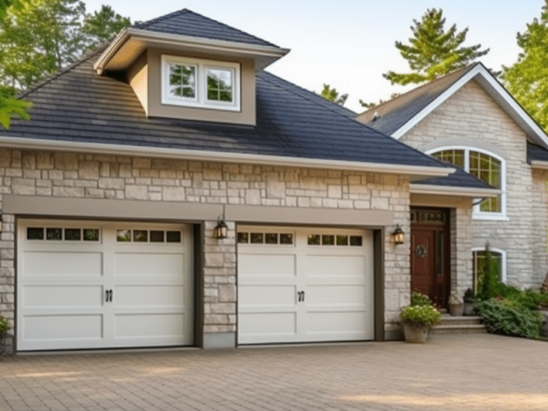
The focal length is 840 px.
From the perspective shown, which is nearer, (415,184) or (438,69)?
(415,184)

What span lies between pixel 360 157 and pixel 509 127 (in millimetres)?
8040

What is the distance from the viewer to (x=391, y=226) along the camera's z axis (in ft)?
54.9

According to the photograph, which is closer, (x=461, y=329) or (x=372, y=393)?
(x=372, y=393)

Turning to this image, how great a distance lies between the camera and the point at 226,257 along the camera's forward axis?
15.2m

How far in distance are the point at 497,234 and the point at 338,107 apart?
5.54m

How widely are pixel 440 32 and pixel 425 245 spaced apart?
102ft

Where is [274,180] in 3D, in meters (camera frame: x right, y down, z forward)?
(0.00, -0.47, 15.74)

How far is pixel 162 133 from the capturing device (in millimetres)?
15151

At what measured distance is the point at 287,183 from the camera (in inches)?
623

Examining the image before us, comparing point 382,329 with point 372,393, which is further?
point 382,329

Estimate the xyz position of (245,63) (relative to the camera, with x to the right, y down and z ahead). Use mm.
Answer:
(-563, -2800, 16561)

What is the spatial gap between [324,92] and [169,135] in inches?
1573

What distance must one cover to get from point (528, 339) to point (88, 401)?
11.6 meters

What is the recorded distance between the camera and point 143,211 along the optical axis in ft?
47.9

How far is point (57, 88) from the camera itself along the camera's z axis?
15.7 meters

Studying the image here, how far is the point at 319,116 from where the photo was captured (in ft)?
58.4

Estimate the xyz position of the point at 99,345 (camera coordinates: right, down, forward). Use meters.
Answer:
(-3.03, 2.43, 14.57)

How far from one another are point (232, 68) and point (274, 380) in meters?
7.51

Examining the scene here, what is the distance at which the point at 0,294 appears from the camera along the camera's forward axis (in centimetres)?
1365

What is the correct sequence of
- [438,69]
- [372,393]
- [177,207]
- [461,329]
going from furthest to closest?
1. [438,69]
2. [461,329]
3. [177,207]
4. [372,393]

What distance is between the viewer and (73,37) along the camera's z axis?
41.0m

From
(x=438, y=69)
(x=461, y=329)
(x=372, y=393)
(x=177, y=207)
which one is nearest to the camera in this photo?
(x=372, y=393)
